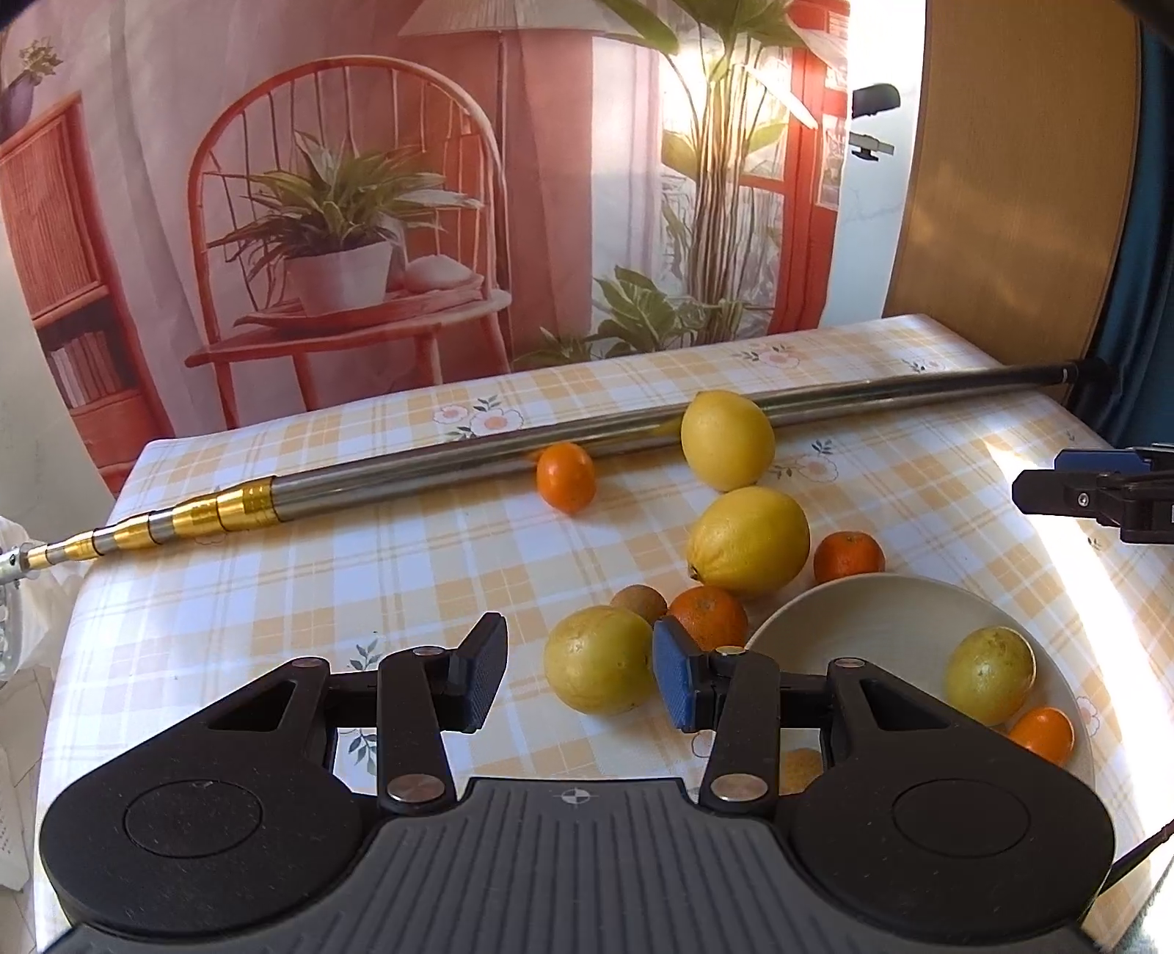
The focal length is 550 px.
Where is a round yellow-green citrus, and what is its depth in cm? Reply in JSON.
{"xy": [599, 658], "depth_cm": 20.1}
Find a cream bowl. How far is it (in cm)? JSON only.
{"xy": [866, 624], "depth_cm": 24.0}
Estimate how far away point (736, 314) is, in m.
0.77
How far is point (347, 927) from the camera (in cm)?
3.6
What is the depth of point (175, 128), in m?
0.41
